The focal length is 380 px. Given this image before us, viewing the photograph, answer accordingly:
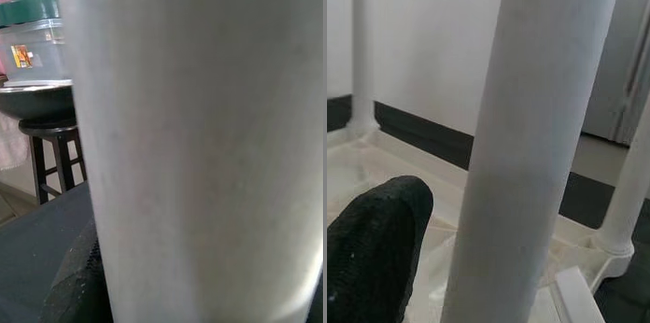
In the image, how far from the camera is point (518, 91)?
3.73 inches

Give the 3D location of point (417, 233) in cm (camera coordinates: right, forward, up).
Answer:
(-1.6, 9.1, -1.7)

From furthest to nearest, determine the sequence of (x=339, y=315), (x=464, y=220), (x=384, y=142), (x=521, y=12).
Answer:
1. (x=384, y=142)
2. (x=464, y=220)
3. (x=521, y=12)
4. (x=339, y=315)

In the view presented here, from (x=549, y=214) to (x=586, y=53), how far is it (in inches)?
1.80

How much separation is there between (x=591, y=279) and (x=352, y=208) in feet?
1.296

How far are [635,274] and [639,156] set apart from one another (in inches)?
5.78

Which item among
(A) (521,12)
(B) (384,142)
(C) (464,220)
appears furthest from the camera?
(B) (384,142)

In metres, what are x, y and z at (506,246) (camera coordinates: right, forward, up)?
(0.005, 0.108, -0.024)

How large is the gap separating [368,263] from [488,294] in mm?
53

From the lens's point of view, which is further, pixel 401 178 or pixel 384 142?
pixel 384 142

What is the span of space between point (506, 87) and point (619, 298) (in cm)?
38.9

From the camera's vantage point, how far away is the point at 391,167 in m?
0.566

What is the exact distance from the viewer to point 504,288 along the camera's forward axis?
0.113 meters

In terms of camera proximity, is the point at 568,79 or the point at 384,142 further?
the point at 384,142

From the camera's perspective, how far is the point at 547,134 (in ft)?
0.319

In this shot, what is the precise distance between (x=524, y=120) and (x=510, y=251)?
0.124 feet

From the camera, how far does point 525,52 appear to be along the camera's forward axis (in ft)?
0.301

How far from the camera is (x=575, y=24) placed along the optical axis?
0.291ft

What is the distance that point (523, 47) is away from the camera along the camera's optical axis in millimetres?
92

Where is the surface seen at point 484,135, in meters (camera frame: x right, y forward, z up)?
(-0.001, 0.103, 0.007)

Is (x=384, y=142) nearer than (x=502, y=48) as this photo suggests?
No

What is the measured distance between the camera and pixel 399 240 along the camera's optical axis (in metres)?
0.079

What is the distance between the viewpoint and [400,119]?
782mm
